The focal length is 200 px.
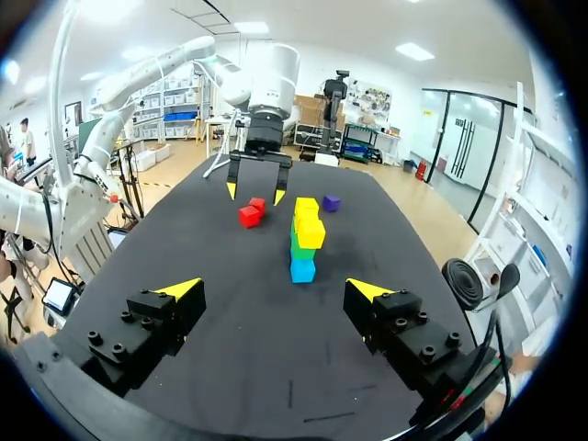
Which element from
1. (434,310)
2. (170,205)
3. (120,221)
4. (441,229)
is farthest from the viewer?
(441,229)

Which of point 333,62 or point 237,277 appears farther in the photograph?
point 333,62

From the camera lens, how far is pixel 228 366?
0.16m

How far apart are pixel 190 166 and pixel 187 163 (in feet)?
0.47

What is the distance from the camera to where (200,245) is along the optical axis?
0.32 metres

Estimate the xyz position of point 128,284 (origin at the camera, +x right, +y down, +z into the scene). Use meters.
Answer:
(-0.241, 0.111, 0.219)

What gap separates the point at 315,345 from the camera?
19.7 centimetres

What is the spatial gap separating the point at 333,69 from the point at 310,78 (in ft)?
1.96

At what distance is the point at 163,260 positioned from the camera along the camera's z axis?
0.911ft

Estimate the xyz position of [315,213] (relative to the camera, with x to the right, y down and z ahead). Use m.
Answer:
(0.050, -0.001, 0.286)

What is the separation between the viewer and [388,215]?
491mm

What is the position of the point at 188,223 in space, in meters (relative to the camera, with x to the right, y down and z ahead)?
(-0.192, 0.020, 0.370)

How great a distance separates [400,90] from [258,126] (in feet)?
16.80

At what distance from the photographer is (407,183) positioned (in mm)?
3140

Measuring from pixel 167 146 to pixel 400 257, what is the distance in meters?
3.61

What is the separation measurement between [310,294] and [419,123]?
554.8 centimetres

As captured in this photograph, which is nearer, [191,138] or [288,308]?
[288,308]

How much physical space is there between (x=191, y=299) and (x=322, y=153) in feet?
9.03

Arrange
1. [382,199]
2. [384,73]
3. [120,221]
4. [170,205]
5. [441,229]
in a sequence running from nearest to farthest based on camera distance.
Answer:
[170,205] < [382,199] < [120,221] < [441,229] < [384,73]

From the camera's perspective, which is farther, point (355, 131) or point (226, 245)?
point (355, 131)

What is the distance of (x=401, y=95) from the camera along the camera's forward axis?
3434 mm

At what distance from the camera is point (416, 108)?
353.1 cm

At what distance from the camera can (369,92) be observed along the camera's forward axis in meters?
3.56
